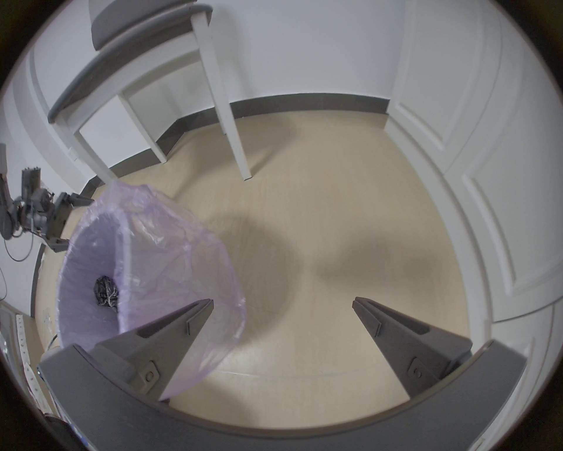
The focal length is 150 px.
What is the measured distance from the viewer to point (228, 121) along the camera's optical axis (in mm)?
294

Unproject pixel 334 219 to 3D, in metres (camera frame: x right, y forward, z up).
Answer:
(0.129, 0.354, 0.016)

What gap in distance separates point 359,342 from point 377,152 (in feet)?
1.917

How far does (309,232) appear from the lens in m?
0.344

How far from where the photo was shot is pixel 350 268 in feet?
0.967

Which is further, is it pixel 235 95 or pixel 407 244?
pixel 235 95

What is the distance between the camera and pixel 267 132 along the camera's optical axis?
0.585 metres

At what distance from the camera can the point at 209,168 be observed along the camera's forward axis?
1.643 feet

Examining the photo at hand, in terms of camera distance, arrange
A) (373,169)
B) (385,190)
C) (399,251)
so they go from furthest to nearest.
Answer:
(373,169), (385,190), (399,251)

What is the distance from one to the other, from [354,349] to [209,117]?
1.076m

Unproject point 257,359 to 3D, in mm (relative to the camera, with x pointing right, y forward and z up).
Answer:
(-45, 226, -250)

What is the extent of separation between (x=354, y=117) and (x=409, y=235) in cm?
64.2

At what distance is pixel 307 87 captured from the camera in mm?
569

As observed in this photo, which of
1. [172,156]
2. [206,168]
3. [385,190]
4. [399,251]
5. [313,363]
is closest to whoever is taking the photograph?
[313,363]

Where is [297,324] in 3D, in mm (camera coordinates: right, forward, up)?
(31, 255, -184)

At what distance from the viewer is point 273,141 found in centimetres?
54.3

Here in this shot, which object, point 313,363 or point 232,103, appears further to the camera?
point 232,103

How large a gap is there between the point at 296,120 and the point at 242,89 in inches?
12.43

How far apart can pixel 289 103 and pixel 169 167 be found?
652 mm

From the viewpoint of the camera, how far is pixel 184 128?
2.301 feet

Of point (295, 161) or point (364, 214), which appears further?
point (295, 161)

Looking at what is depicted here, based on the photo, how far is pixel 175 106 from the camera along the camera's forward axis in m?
0.579

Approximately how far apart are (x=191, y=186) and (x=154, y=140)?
1.246 ft
